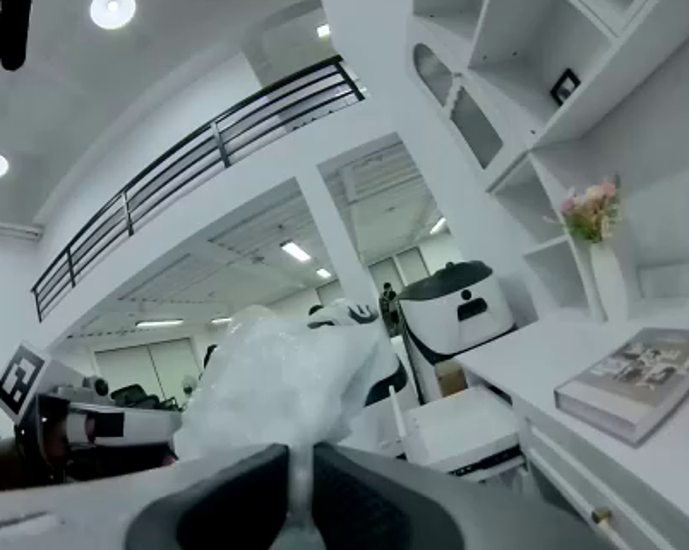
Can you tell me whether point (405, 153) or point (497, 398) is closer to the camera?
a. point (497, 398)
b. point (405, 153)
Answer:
a
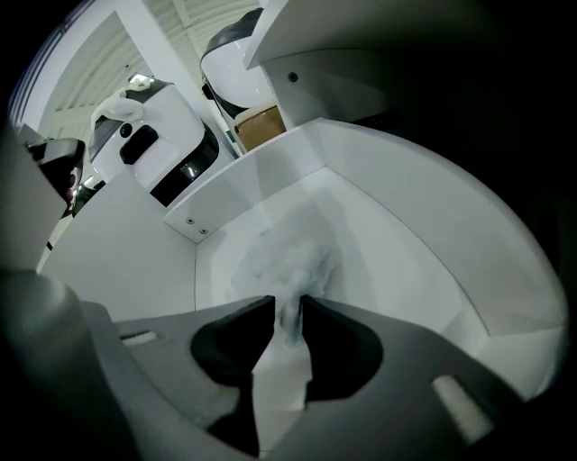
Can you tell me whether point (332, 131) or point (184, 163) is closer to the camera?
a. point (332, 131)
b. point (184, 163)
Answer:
a
